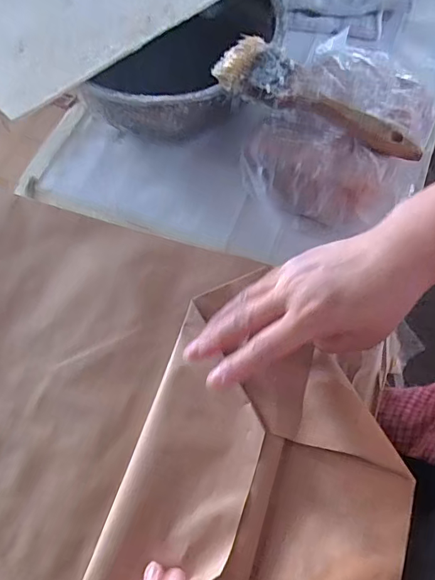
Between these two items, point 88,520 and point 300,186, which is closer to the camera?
point 88,520

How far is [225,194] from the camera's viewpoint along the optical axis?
0.437 m

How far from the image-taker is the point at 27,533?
293 millimetres

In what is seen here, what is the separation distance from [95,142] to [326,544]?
40.4 centimetres

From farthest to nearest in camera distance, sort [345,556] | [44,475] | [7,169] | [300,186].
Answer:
[7,169] → [300,186] → [44,475] → [345,556]

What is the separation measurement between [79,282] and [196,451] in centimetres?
16.7

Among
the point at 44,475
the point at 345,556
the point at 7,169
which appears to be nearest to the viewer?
the point at 345,556

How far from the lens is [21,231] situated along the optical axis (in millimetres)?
402

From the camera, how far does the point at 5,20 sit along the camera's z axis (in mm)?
435

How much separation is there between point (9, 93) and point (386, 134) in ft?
0.987

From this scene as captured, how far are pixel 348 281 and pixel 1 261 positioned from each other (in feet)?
0.903

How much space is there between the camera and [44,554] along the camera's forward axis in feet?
0.940

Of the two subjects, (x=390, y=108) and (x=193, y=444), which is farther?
(x=390, y=108)

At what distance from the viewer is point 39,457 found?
317mm

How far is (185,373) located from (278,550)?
0.426 feet

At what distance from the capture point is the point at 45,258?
0.392 m

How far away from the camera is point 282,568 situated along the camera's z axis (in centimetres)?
27.4

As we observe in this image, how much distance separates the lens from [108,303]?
376 mm

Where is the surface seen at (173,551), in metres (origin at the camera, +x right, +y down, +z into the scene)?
(-0.027, 0.163, 0.281)

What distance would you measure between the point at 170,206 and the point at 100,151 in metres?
0.098

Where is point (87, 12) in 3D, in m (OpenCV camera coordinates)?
(-0.114, -0.242, 0.436)

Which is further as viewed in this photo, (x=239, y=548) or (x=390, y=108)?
(x=390, y=108)

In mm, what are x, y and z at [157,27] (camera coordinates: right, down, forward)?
(-52, -226, 427)
